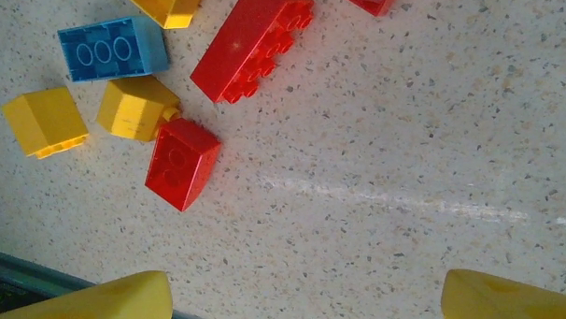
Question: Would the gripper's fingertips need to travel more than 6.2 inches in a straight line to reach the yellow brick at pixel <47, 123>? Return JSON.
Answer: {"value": true}

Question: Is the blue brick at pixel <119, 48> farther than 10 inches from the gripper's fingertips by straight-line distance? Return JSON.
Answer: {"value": false}

